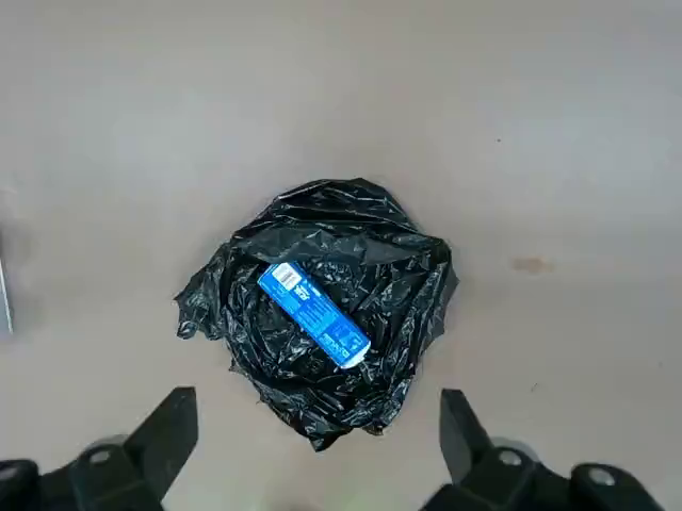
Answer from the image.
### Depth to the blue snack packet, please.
Its depth is about 57.6cm.

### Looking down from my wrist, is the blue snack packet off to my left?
Yes

